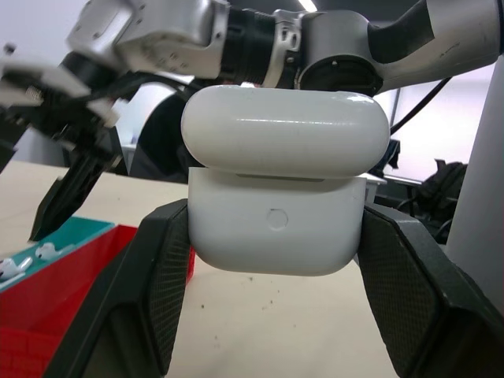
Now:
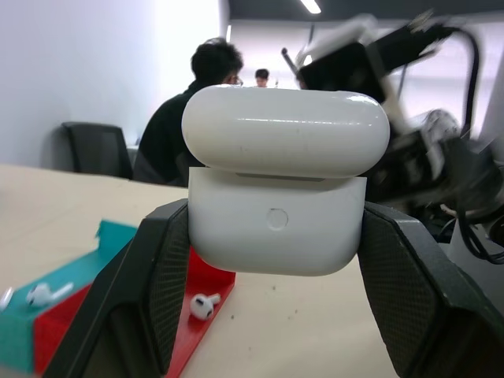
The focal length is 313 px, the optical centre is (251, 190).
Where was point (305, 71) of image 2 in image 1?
moved
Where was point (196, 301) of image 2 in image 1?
hidden
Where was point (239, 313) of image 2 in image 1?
[212, 303]
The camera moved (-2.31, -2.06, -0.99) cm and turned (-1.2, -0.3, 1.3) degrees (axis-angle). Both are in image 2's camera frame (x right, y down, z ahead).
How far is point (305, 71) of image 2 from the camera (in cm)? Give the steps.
Match in image 1: it moved, so can't triangulate
Depth ≈ 17.5 cm
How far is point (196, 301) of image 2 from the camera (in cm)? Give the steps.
Match in image 1: hidden, so can't triangulate
Depth ≈ 31.0 cm
